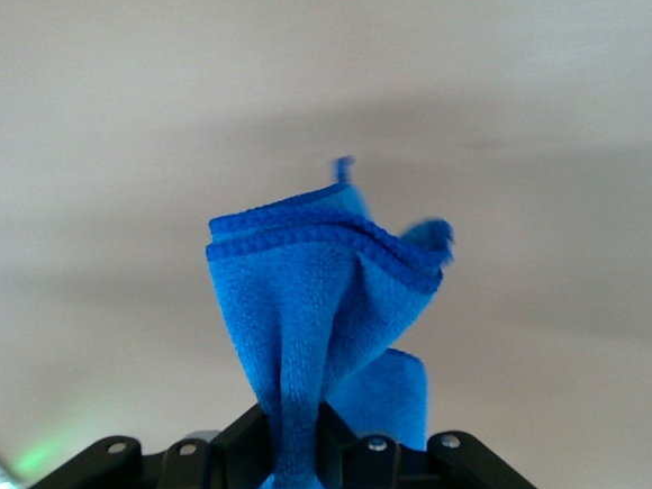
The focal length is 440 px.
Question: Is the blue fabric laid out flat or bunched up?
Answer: It is bunched up, with its upper edges sticking out loosely.

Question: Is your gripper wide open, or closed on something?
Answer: It is closed on something, with its two fingers pinching it between them.

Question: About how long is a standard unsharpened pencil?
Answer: A standard unsharpened pencil is about 19 centimetres long.

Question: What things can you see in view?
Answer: A blue cloth, black gripper fingers, a pale plain background and a green glow.

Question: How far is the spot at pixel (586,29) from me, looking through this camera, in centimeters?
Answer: Looks like 29.6 centimeters.

